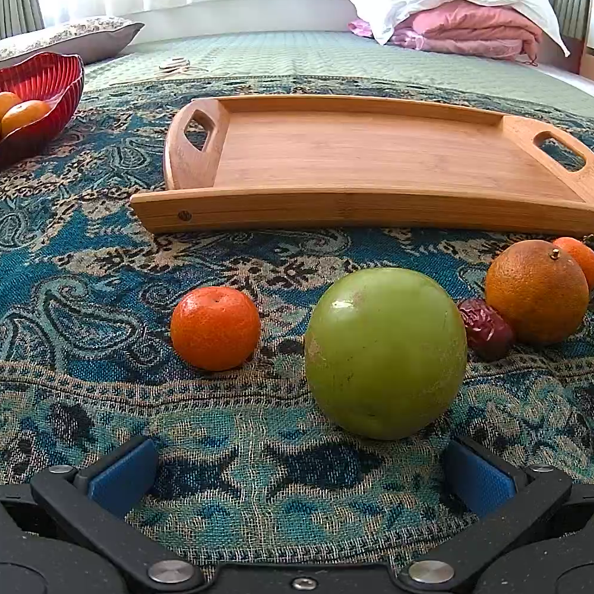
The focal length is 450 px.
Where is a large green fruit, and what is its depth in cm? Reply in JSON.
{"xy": [386, 343], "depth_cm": 13.1}
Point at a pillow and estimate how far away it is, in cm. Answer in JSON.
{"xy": [99, 37], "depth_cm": 100.6}
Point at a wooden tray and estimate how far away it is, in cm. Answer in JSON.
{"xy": [277, 161], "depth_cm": 32.1}
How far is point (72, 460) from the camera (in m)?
0.138
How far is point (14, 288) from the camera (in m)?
0.201
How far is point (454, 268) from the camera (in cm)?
23.5
